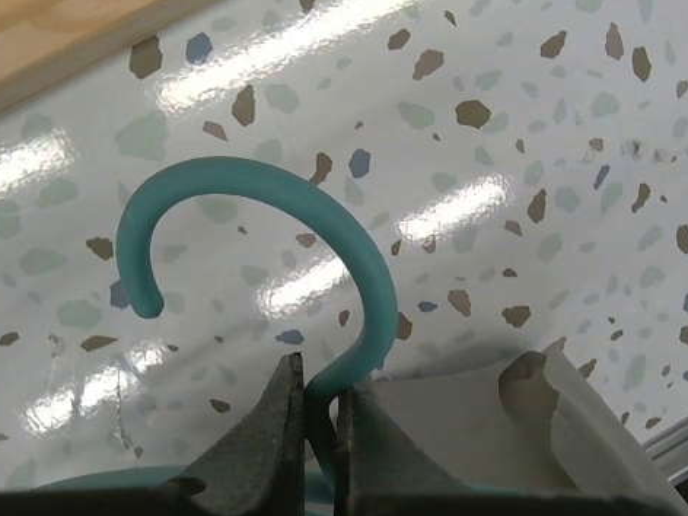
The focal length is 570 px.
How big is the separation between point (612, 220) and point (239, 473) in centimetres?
33.9

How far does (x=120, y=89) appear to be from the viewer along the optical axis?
0.928ft

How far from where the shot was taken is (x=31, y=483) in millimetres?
316

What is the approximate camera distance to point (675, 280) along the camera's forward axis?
1.233 feet

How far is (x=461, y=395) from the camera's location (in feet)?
1.14

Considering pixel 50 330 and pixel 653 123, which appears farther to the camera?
pixel 653 123

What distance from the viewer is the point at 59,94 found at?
0.28 meters

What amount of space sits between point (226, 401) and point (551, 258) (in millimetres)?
216

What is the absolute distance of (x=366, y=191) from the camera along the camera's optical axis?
12.56 inches

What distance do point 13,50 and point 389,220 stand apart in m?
0.19

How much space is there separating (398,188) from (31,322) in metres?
0.21

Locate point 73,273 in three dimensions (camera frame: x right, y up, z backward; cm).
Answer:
(-13.9, -0.8, -29.6)

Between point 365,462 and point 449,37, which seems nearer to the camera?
point 365,462

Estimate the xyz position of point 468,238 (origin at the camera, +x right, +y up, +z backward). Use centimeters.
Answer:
(7.5, 1.2, -33.8)

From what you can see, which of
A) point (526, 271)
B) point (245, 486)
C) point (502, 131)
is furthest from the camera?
point (526, 271)

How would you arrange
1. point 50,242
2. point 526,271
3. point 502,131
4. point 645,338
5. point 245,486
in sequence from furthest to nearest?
point 645,338, point 526,271, point 502,131, point 50,242, point 245,486

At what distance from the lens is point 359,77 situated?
1.002 ft

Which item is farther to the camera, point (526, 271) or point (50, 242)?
point (526, 271)

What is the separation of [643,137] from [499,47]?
0.371 feet

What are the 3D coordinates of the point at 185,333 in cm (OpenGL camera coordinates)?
(-8.7, -4.1, -31.4)

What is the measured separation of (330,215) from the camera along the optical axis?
0.10m

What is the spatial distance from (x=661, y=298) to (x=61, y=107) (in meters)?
0.38

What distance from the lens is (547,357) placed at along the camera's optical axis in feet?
1.17
